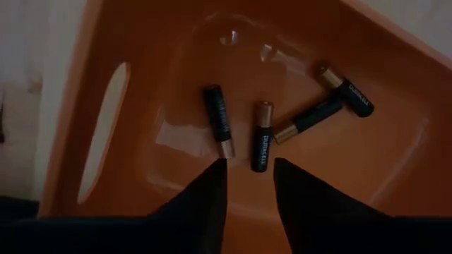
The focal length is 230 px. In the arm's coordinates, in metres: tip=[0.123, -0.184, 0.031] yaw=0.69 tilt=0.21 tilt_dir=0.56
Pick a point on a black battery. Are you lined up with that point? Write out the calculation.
Black battery: at (260, 145)
Where the gripper would land: (234, 142)
Error right in the picture ≈ 0.015 m
Error up in the picture ≈ -0.001 m
Picture right, in the arm's axes = (cos(yaw), sin(yaw)) = (cos(0.69), sin(0.69)) = (0.771, 0.637)
Picture up, in the arm's axes = (-sin(yaw), cos(yaw)) = (-0.637, 0.771)
Move = error right × picture right + error up × picture up = 0.015 × (0.771, 0.637) + (-0.001) × (-0.637, 0.771) = (0.012, 0.009) m
New position = tip + move = (0.123, -0.184) + (0.012, 0.009) = (0.135, -0.175) m
Length of the move = √(0.012² + 0.009²) = 0.015 m
Lined up (within 0.02 m)? 0.015 < 0.02, so yes
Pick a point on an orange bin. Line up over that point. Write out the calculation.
Orange bin: at (395, 176)
Where the gripper would land: (234, 142)
Error right in the picture ≈ 0.115 m
Error up in the picture ≈ -0.033 m
Picture right, in the arm's axes = (cos(yaw), sin(yaw)) = (cos(0.69), sin(0.69)) = (0.771, 0.637)
Picture up, in the arm's axes = (-sin(yaw), cos(yaw)) = (-0.637, 0.771)
Move = error right × picture right + error up × picture up = 0.115 × (0.771, 0.637) + (-0.033) × (-0.637, 0.771) = (0.110, 0.048) m
New position = tip + move = (0.123, -0.184) + (0.110, 0.048) = (0.233, -0.136) m
Length of the move = √(0.110² + 0.048²) = 0.120 m
Lined up before the move (within 0.02 m)? 0.120 ≥ 0.02, so no
